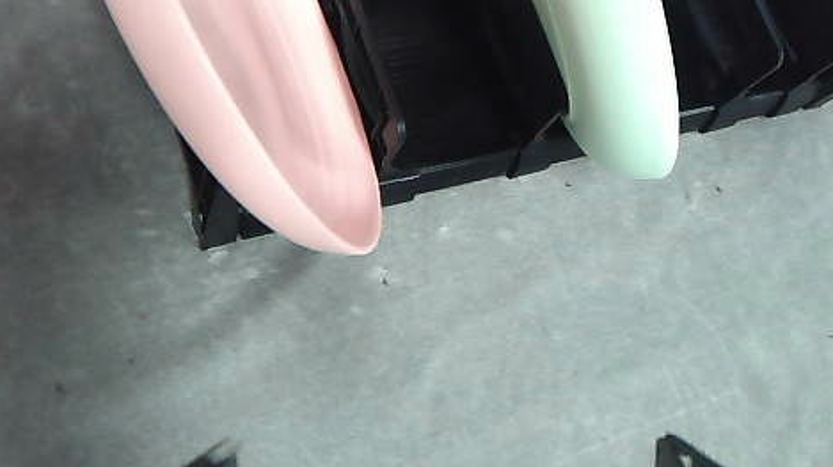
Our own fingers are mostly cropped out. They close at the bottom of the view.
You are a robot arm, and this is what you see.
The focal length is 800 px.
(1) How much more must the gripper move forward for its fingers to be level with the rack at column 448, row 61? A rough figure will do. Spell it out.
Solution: Three hundred thirty-one millimetres
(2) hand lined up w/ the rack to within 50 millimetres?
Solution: Yes
